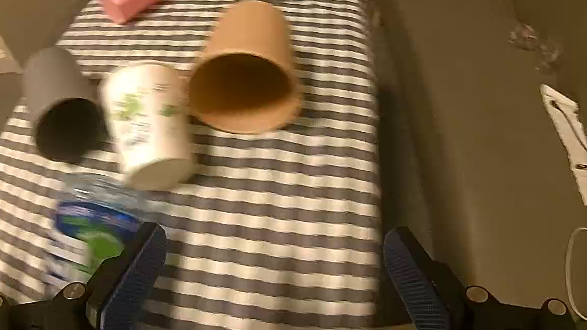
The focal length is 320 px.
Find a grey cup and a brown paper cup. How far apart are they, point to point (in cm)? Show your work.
Grey cup: at (70, 91), depth ≈ 21.1 cm
Brown paper cup: at (244, 84), depth ≈ 29.2 cm
Gap across the image ≈ 13.4 cm
Depth gap = 29.2 - 21.1 = 8.1 cm
Total distance = √(gap across the image² + depth gap²) = √(13.4² + 8.1²) = 15.7 cm
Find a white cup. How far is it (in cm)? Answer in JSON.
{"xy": [144, 103], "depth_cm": 20.7}
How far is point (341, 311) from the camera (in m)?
0.188
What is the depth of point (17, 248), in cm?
19.7
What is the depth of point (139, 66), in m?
0.216
